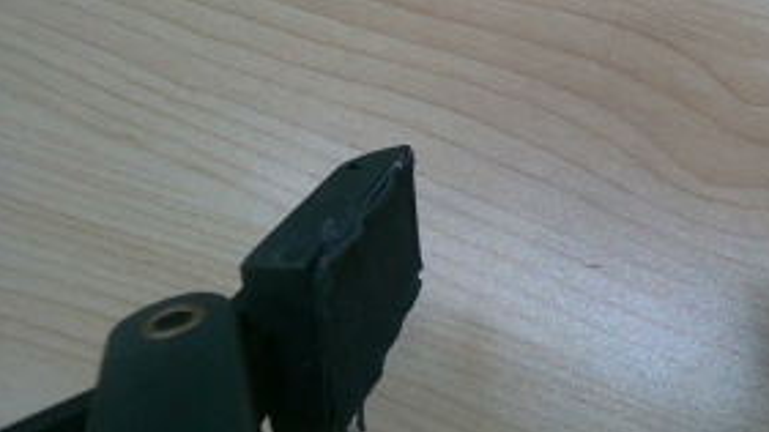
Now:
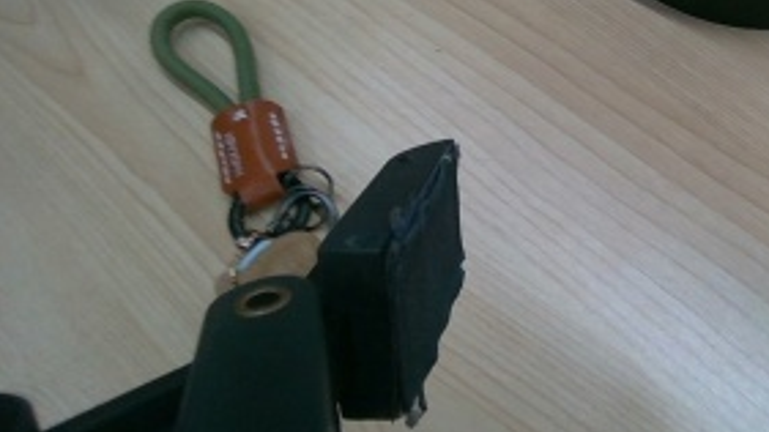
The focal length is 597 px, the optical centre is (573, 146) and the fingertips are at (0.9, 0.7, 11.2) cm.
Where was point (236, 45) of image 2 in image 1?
out of view
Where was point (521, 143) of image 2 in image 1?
[164, 35]
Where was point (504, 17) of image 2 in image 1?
out of view
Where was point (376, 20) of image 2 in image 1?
out of view
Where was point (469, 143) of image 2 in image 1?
[94, 52]
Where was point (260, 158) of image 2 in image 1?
out of view
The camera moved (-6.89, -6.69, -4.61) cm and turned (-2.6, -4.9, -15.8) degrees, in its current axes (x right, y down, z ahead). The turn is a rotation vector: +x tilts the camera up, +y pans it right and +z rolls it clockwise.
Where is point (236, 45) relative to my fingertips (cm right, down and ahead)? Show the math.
Match in image 1: out of view, so can't triangulate
Depth: about 23.5 cm
Right of the camera = (x - centre x) * depth / focal length = (236 - 573) * 23.5 / 597 = -13.3 cm
Down from the camera = (y - centre y) * depth / focal length = (45 - 146) * 23.5 / 597 = -4.0 cm
Offset = (right, down, depth) - fingertips = (-13.3, -4.0, 23.5) - (0.9, 0.7, 11.2) = (-14.2, -4.7, 12.3) cm
Is that point where the fingertips would close? no
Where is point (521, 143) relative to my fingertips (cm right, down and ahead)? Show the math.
Match in image 1: (164, 35)
Lens distortion: small
Without the rotation = (164, 35) rotated by (2.6, 4.9, 15.8) degrees = (276, -84)
Parallax in x = 276 - 521 = -245 px
Pixels from centre = 276 - 573 = -297 px
Depth = (focal length * move right - pixels from centre * move ahead) / parallax = (597 * (-6.89) - (-297) * (-4.61)) / (-245) = (-4113.33 - 1369.17) / (-245) = -5482.5 / (-245) = 22.4 cm
Right of the camera = (x - centre x) * depth / focal length = (521 - 573) * 22.4 / 597 = -2.0 cm
Down from the camera = (y - centre y) * depth / focal length = (143 - 146) * 22.4 / 597 = -0.1 cm
Offset = (right, down, depth) - fingertips = (-2.0, -0.1, 22.4) - (0.9, 0.7, 11.2) = (-2.9, -0.8, 11.2) cm
Is that point where the fingertips would close? no
